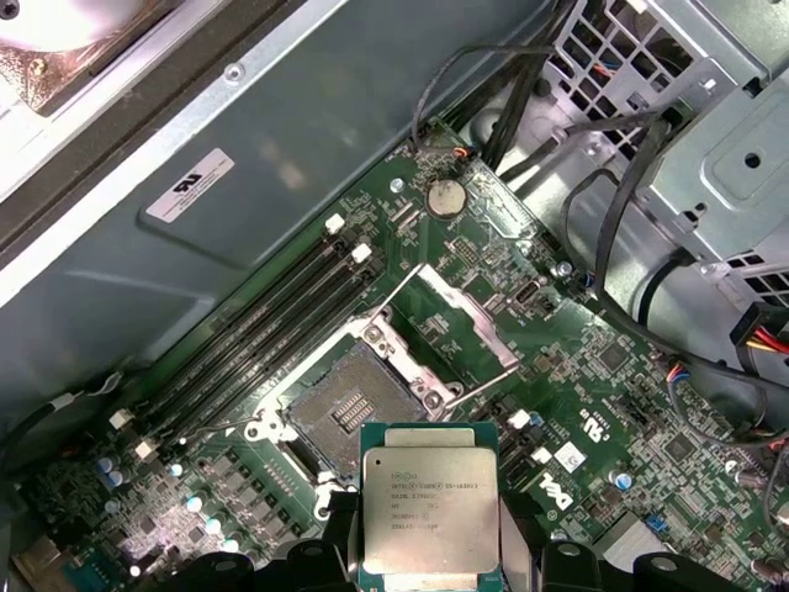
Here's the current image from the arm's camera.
What are the camera-frame x, y, z coordinates of the coin battery, in meters? The axes are x right, y down, z forward. -> (0.027, -0.057, 0.261)
Assuming the axes x right, y down, z forward, what is the location of the small square silver-topped cpu in meters relative to the camera? -> (0.011, 0.059, 0.144)
